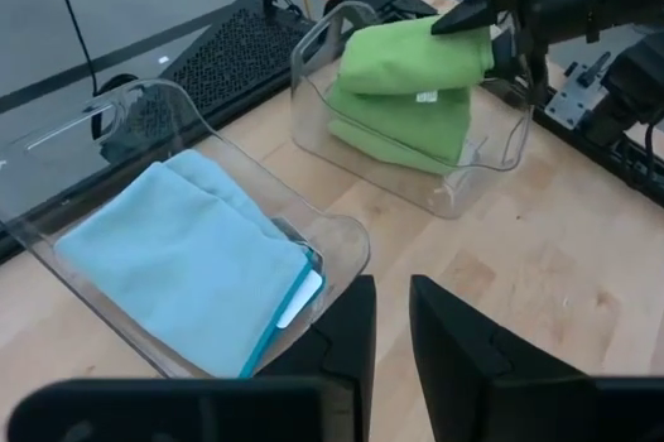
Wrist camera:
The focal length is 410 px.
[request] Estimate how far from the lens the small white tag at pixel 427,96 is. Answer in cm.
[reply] Approx. 44.8 centimeters.
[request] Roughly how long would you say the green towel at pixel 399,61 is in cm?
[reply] Approx. 15.3 centimeters.
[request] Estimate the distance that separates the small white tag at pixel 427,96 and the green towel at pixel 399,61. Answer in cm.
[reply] Approx. 5.0 centimeters.
